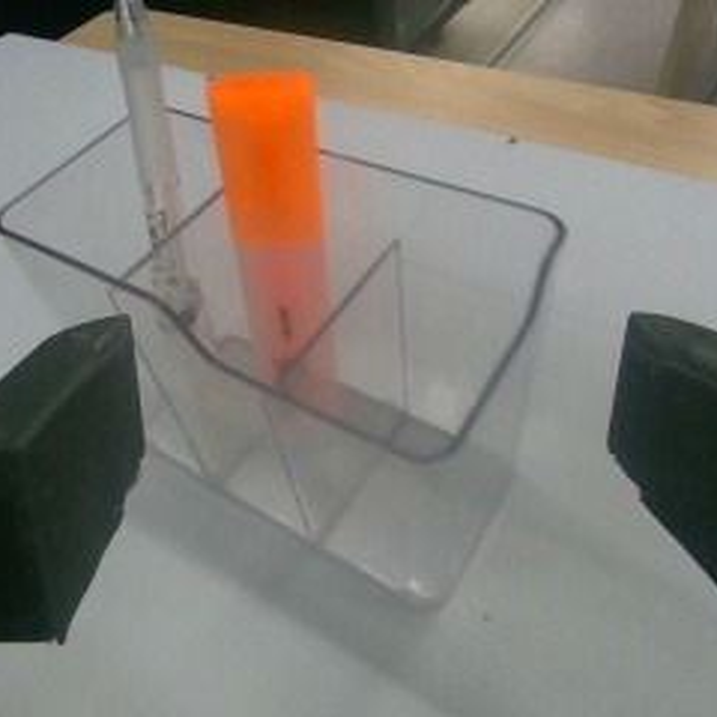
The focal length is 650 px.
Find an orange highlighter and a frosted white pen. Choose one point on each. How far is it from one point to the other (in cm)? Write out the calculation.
Orange highlighter: at (258, 100), depth ≈ 14.5 cm
Frosted white pen: at (135, 43), depth ≈ 17.6 cm
Offset across the image ≈ 4.6 cm
Depth offset = 17.6 - 14.5 = 3.1 cm
Straight-line distance = √(offset across the image² + depth offset²) = √(4.6² + 3.1²) = 5.5 cm
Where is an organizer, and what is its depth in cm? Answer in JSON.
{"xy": [359, 452], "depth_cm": 13.2}
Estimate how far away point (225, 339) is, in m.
0.190
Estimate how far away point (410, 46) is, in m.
1.692
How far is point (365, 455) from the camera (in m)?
0.131
